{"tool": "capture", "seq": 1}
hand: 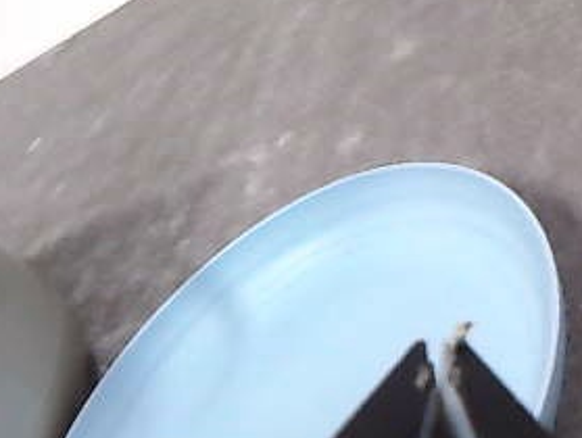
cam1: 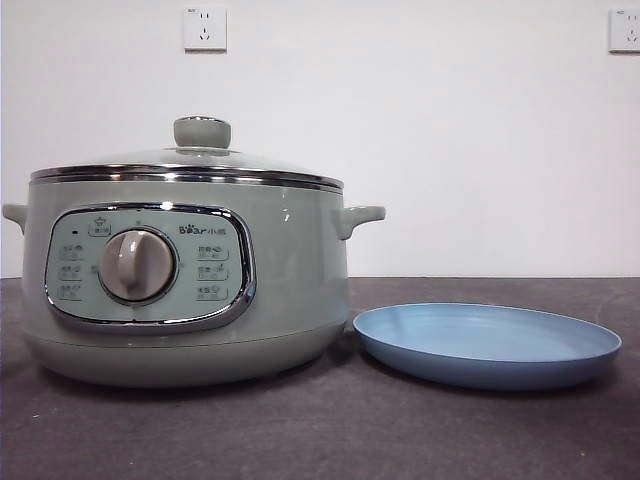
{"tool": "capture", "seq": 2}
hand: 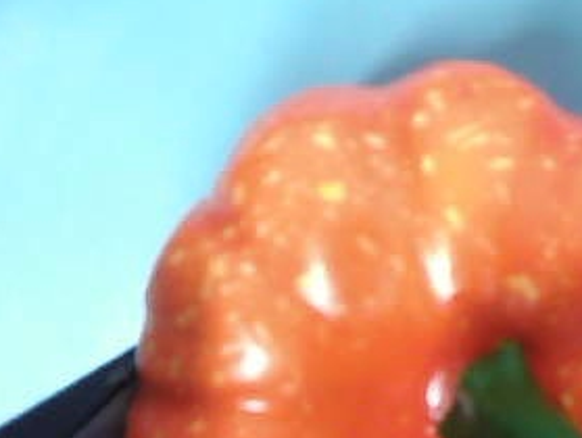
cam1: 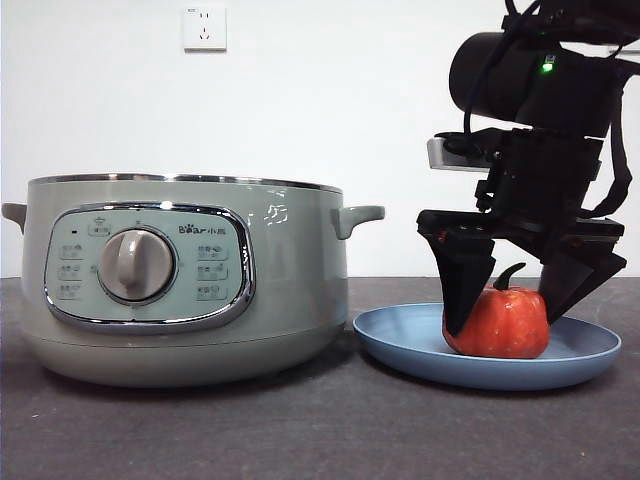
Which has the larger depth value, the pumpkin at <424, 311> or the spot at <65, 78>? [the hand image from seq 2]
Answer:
The spot at <65, 78>
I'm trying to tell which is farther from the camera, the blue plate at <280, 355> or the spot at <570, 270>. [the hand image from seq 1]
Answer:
The blue plate at <280, 355>
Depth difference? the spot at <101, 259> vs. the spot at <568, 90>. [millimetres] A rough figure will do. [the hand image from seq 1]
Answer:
169 mm
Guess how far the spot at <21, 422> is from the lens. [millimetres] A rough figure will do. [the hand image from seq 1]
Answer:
352 mm
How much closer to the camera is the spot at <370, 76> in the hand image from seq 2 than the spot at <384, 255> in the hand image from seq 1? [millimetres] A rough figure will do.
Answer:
185 mm
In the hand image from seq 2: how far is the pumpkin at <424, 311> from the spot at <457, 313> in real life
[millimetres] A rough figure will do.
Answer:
4 mm
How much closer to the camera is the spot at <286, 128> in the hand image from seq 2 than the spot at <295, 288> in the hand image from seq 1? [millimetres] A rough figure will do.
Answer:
261 mm
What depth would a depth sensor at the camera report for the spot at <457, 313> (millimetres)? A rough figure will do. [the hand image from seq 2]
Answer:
99 mm
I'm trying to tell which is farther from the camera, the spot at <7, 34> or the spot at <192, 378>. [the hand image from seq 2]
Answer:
The spot at <7, 34>
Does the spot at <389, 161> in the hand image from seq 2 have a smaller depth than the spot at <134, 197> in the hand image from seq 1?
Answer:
Yes
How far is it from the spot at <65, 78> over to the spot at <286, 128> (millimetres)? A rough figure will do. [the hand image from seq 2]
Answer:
72 mm
